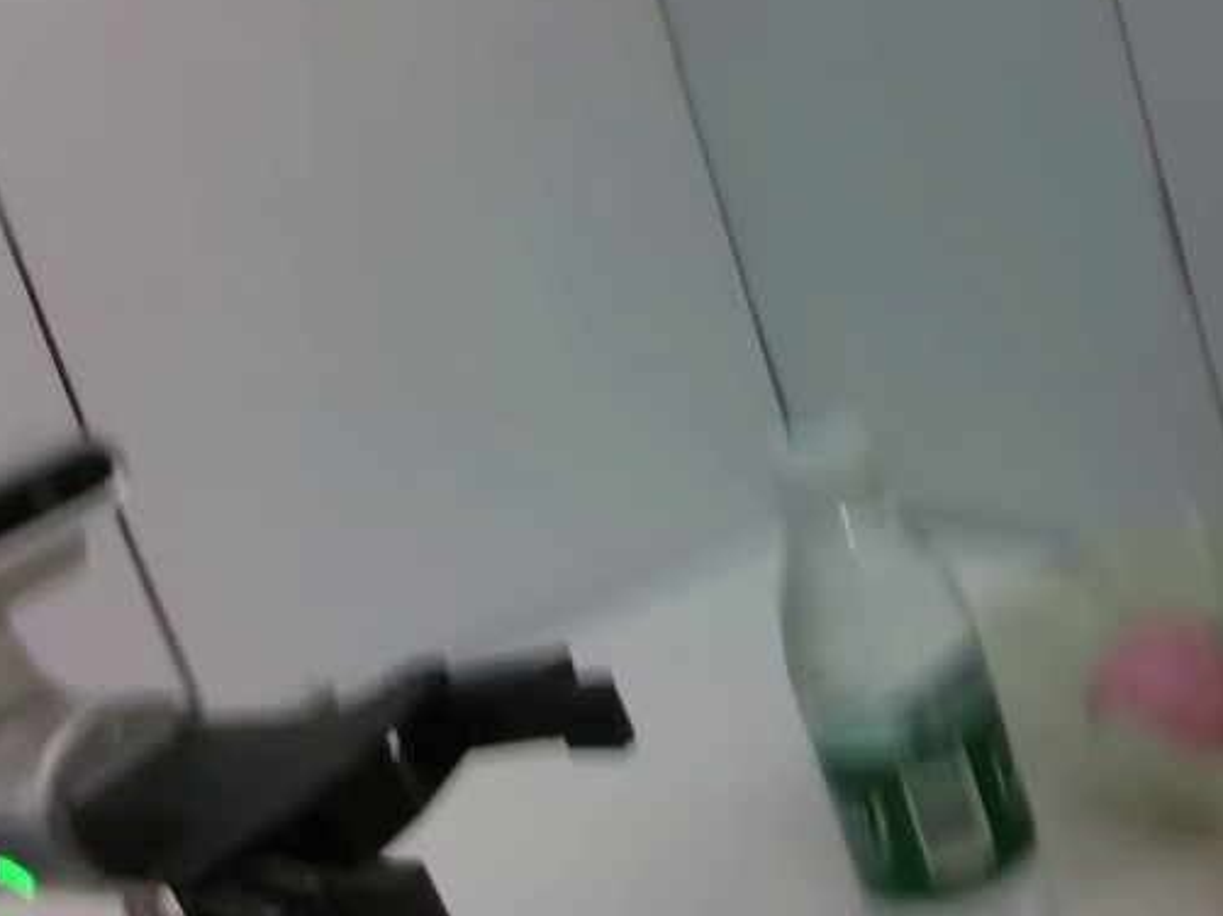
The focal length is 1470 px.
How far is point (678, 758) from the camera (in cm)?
65.5
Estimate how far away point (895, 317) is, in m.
0.840
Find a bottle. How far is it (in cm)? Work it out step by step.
Location: (902, 727)
Edge pixels: (794, 696), (981, 640)
Size in the image = √((981 − 794)² + (696 − 640)²) = 195 px
Actual size ≈ 5.8 cm
Depth = focal length × actual size ÷ size in the image = 1470 × 5.8 ÷ 195 = 43.7 cm
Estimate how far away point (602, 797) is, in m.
0.638
